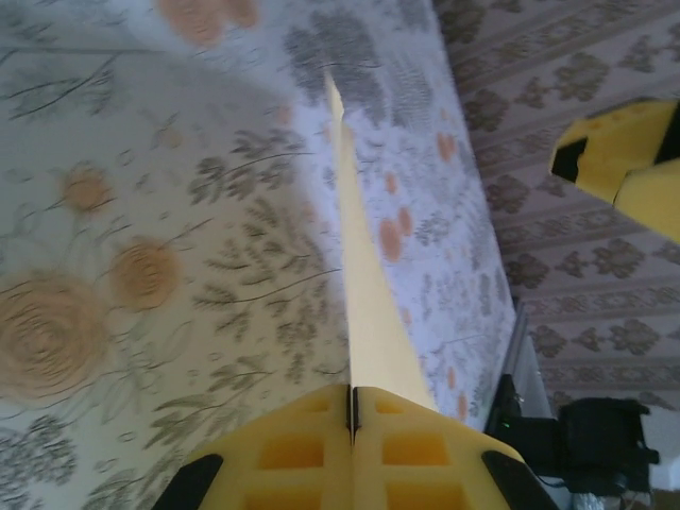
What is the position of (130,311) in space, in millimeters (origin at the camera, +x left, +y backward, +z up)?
(83, -160, -22)

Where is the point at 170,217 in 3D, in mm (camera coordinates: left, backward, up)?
(76, -182, 17)

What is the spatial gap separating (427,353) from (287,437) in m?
0.32

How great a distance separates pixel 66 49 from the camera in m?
0.16

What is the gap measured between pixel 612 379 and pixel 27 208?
84.0 centimetres

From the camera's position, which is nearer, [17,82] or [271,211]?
[17,82]

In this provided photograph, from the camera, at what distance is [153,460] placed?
158mm

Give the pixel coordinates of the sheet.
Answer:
(367, 267)

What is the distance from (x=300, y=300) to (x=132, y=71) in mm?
142

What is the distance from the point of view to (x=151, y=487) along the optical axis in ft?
0.51

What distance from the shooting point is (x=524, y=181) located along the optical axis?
2.187ft

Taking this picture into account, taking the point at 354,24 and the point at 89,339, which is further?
the point at 354,24

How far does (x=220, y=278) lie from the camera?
0.653 feet

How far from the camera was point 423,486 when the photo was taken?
0.06 metres

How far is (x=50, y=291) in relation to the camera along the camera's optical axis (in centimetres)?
13.9

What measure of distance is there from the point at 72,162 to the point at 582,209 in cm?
67.9

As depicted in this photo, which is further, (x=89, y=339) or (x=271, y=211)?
(x=271, y=211)

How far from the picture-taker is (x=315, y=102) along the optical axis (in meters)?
0.29
